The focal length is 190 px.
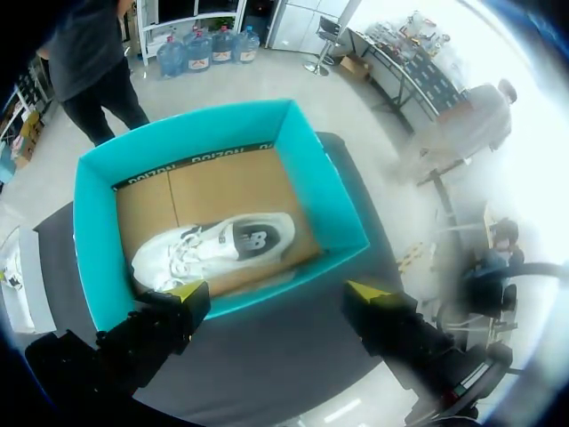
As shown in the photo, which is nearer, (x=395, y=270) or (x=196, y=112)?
(x=196, y=112)

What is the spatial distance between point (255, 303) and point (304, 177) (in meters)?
0.263

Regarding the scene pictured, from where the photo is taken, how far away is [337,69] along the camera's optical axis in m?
2.093

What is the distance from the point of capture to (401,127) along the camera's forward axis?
6.808 ft

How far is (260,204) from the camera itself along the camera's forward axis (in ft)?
1.267

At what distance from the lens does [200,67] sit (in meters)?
1.431

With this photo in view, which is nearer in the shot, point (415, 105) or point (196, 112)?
point (196, 112)

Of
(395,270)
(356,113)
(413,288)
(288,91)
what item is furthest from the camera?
(356,113)

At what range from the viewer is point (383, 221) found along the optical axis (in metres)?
1.485

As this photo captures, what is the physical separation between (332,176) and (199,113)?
9.29 inches

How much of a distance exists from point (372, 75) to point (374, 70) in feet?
0.305

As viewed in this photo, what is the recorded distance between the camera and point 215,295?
1.024 ft

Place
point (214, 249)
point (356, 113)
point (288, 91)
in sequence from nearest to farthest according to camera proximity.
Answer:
point (214, 249) < point (288, 91) < point (356, 113)

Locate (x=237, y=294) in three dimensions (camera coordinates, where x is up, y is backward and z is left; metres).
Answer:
(-0.138, -0.305, 0.072)

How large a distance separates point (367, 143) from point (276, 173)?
5.735ft

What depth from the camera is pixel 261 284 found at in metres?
0.329

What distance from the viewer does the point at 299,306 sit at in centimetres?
35.0

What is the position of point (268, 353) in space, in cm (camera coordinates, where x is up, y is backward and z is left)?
(-28.0, -30.6, 2.0)

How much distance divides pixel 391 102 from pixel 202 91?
2520mm

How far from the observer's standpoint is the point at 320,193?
0.327m

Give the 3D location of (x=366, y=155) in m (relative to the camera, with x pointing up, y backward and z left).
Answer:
(0.603, -1.663, -0.880)

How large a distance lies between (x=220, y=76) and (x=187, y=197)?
192.0cm

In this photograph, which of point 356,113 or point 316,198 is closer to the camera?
point 316,198
